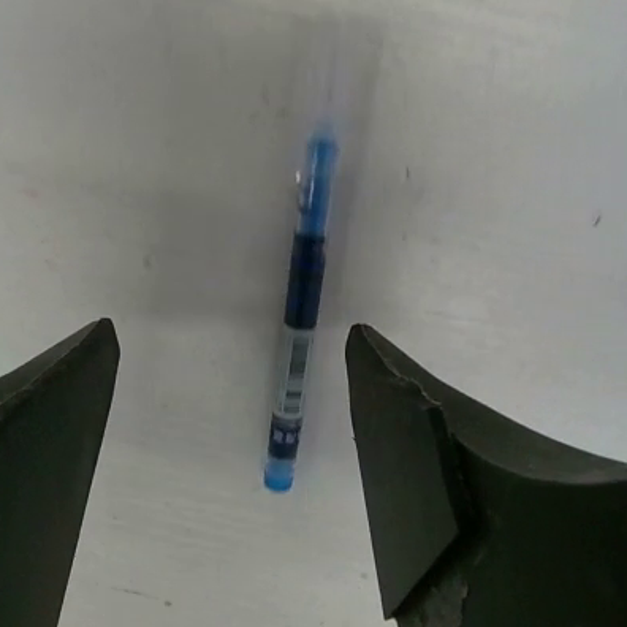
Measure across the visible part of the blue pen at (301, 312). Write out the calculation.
Physical size ≈ 13.9 cm
Opposite edges: (280, 492), (335, 36)
Apparent size = √((335 - 280)² + (492 - 36)²) = 459 px
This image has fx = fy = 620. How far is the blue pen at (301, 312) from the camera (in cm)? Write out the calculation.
Depth = focal length × physical size / apparent size = 620 × 13.9 / 459 = 18.8 cm
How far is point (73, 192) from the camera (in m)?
0.179
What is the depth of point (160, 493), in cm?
21.2
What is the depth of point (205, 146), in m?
0.172
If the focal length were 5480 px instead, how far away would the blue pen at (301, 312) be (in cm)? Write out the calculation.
Depth = focal length × physical size / apparent size = 5480 × 13.9 / 459 = 166.0 cm
